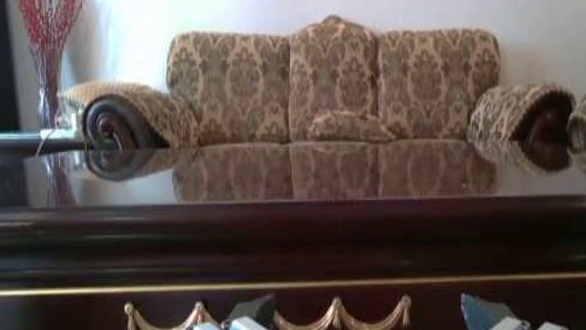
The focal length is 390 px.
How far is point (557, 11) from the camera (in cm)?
269.9
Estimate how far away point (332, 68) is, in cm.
238.3
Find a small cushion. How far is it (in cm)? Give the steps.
Position in the image: (338, 125)
Edge pixels: (312, 125), (384, 128)
Size in the image = sqrt((384 - 312)**2 + (128 - 125)**2) = 72 px
Real size ~ 36.4 cm
Depth = focal length * real size / size in the image = 390 * 36.4 / 72 = 197.2 cm
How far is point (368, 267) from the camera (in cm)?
63.6
